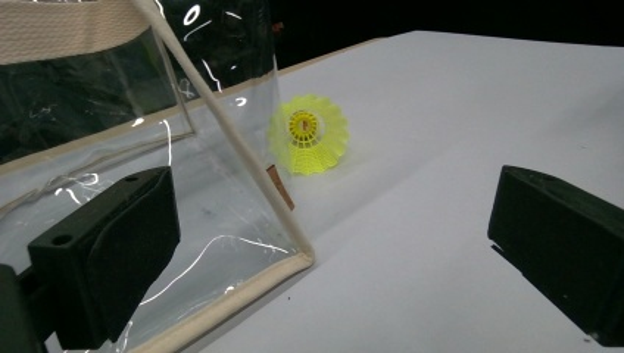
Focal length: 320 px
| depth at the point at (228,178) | 28 centimeters |
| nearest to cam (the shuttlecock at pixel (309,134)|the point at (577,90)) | The shuttlecock at pixel (309,134) |
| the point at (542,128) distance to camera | 28 centimeters |
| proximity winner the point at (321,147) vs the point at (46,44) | The point at (46,44) |
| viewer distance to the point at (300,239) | 19 centimeters |
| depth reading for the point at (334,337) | 15 centimeters |
